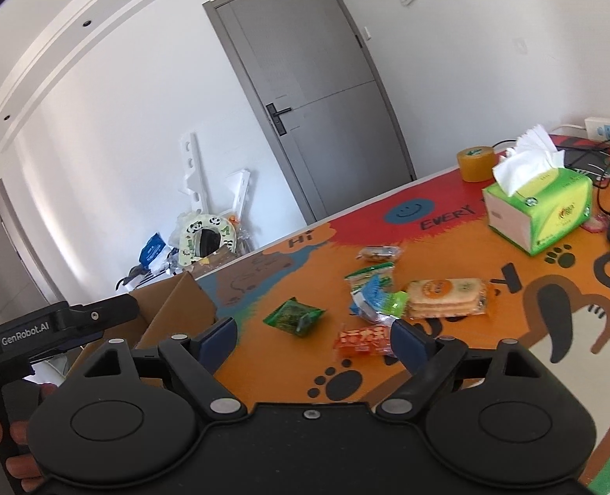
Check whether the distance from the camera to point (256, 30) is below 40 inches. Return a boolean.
false
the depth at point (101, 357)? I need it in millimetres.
about 70 millimetres
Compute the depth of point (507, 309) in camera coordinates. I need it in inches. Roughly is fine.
about 9 inches
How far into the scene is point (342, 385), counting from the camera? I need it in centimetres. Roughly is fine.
about 24 centimetres
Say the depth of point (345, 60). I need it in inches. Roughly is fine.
about 64 inches
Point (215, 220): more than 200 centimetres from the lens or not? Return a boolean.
false
